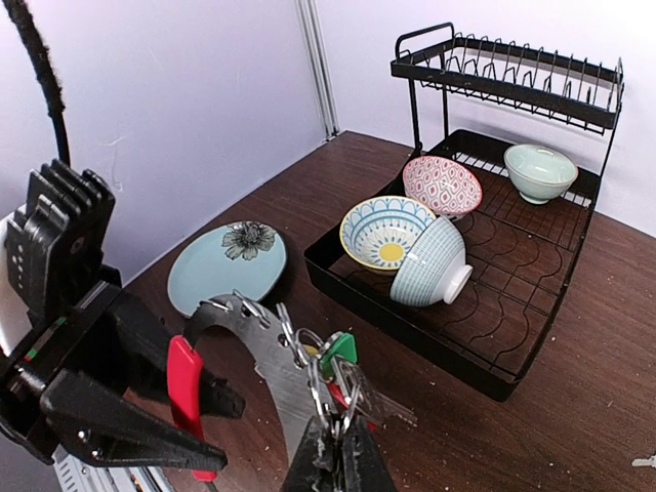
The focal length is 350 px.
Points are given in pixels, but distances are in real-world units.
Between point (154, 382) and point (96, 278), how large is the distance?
6.2cm

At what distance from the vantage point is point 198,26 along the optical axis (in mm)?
524

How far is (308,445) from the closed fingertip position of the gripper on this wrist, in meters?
0.021

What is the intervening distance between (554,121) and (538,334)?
0.357 metres

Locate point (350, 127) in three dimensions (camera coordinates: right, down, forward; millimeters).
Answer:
(43, -281, 819)

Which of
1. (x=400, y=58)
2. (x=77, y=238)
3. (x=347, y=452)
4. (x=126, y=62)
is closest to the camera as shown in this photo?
(x=347, y=452)

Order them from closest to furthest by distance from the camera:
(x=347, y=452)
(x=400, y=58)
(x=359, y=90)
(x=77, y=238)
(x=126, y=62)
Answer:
(x=347, y=452) → (x=77, y=238) → (x=400, y=58) → (x=126, y=62) → (x=359, y=90)

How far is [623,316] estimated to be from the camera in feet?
1.103

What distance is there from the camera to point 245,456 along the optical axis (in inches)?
12.35

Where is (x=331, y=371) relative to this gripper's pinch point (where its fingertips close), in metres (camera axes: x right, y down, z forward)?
(-0.002, -0.018, 0.004)

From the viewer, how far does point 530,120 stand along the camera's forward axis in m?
0.499

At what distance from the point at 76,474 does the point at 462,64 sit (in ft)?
2.726

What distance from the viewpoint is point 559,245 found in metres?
0.424

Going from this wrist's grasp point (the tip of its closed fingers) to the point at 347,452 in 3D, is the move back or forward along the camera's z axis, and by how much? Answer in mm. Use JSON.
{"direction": "back", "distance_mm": 21}

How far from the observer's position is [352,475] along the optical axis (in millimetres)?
62

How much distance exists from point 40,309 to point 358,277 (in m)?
0.386

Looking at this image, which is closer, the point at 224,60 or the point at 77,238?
the point at 77,238

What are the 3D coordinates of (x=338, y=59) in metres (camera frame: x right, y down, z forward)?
(0.014, -0.410, 0.708)

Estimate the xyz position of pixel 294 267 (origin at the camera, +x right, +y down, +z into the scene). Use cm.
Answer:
(-5.5, 3.6, 50.9)

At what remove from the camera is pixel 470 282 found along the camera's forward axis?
40.8 centimetres

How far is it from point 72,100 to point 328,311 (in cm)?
52.8

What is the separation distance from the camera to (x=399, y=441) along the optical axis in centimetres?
30.6

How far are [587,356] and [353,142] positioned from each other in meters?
0.625

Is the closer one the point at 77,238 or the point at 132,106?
the point at 77,238

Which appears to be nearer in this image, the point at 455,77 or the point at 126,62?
the point at 455,77

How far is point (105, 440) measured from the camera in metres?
0.115

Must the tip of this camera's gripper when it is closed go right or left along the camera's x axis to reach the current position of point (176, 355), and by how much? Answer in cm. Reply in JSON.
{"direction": "left", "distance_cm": 6.3}
